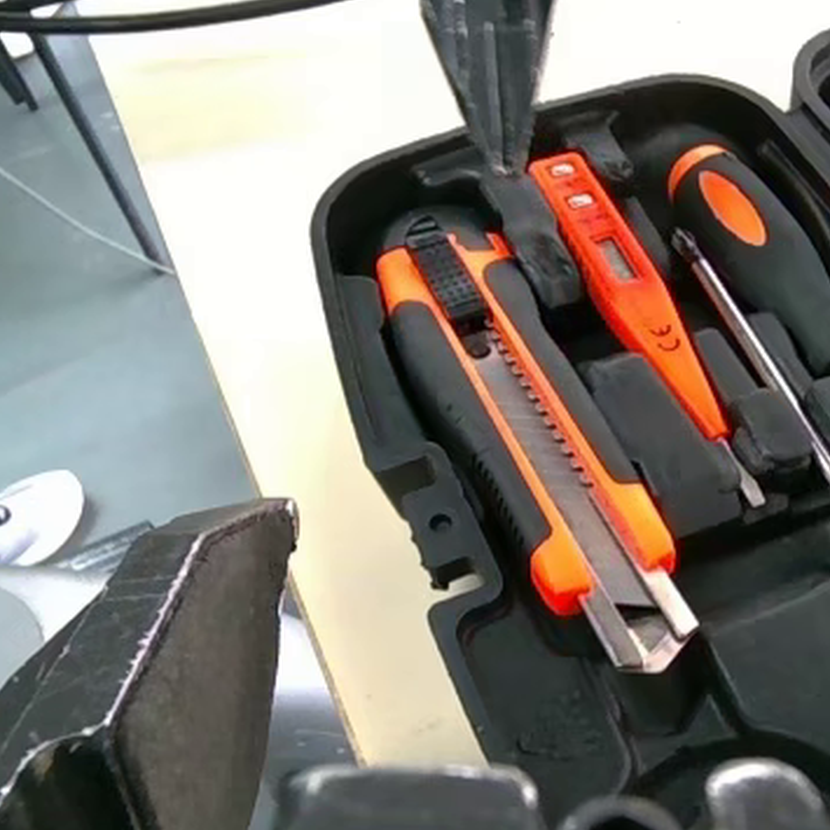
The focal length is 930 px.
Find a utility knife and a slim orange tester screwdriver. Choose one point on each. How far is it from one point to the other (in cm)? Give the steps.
Utility knife: pixel (536, 436), depth ≈ 21.5 cm
Slim orange tester screwdriver: pixel (637, 302), depth ≈ 23.7 cm
Difference in the image plane ≈ 4.4 cm
Depth difference = 23.7 - 21.5 = 2.2 cm
Distance = √(difference in the image plane² + depth difference²) = √(4.4² + 2.2²) = 4.9 cm
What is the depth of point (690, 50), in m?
0.32
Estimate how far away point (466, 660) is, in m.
0.18
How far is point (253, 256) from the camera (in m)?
0.28
